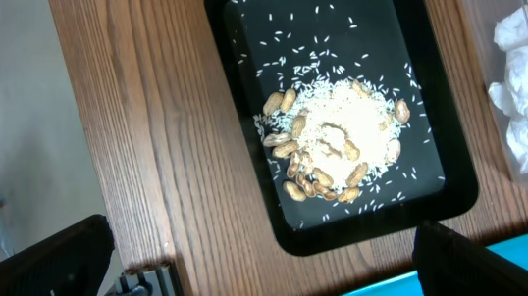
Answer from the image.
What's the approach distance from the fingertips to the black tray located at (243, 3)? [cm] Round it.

Around 27 centimetres

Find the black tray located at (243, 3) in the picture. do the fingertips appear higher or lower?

Lower

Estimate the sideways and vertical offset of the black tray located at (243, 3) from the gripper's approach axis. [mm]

Left: 20 millimetres and up: 37 millimetres

